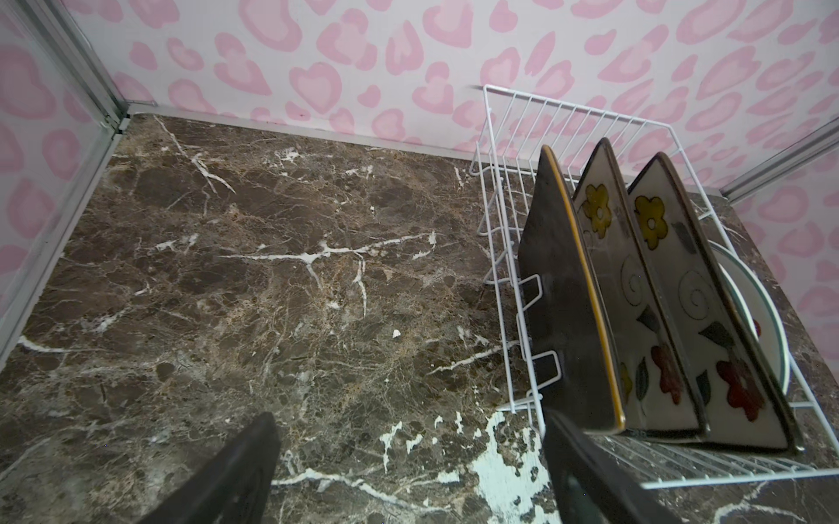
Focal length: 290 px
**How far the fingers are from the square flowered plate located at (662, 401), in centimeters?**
19.2cm

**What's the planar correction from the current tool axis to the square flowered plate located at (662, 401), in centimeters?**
right 16.3cm and down 7.3cm

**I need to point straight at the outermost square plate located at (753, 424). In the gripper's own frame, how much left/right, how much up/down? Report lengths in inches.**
right 8.1in and down 2.9in

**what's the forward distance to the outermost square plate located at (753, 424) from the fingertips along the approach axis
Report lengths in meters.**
0.053m

